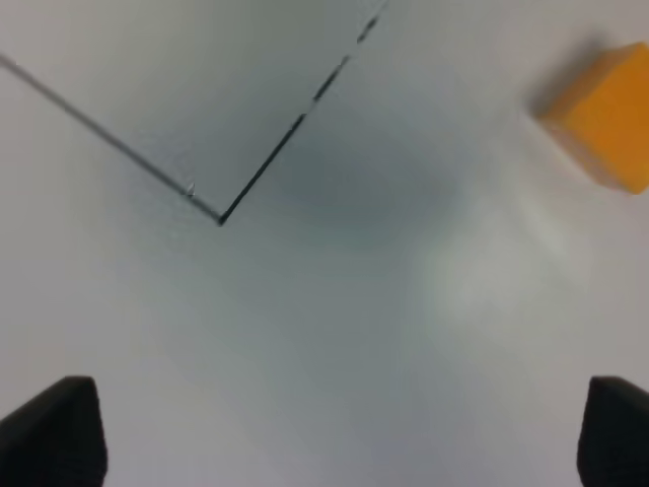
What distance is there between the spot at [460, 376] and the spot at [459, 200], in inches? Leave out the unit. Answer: 2.6
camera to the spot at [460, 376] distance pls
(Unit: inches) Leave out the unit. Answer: 9.2
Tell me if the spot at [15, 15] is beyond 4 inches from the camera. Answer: yes
